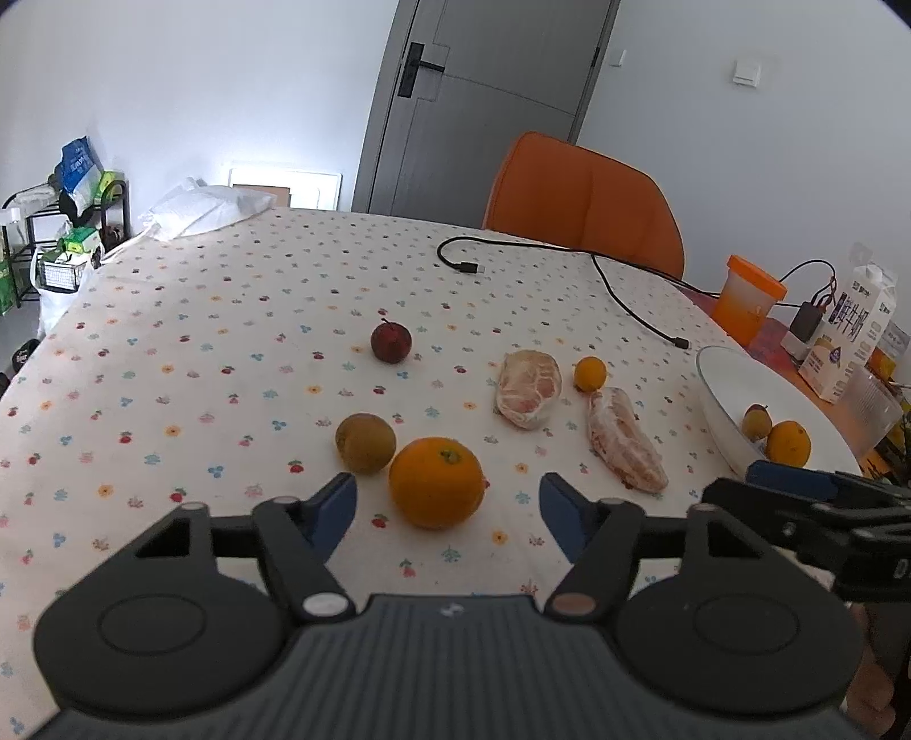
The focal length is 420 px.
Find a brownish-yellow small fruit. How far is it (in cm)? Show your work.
Location: (365, 440)
Edges: (356, 413), (376, 472)
Size in the image = √((376 - 356)² + (472 - 413)²) = 62 px
Physical size ≈ 2.7 cm
Distance = focal length · physical size / size in the image = 420 · 2.7 / 62 = 18.3 cm
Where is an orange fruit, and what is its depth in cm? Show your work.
Location: (434, 473)
Edges: (389, 487), (483, 479)
Size in the image = √((483 - 389)² + (487 - 479)²) = 94 px
Physical size ≈ 3.7 cm
Distance = focal length · physical size / size in the image = 420 · 3.7 / 94 = 16.5 cm
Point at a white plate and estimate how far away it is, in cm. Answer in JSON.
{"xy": [735, 381], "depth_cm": 33.4}
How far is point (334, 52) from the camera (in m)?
1.183
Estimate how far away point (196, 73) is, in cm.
106.0
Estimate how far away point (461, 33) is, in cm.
122.5
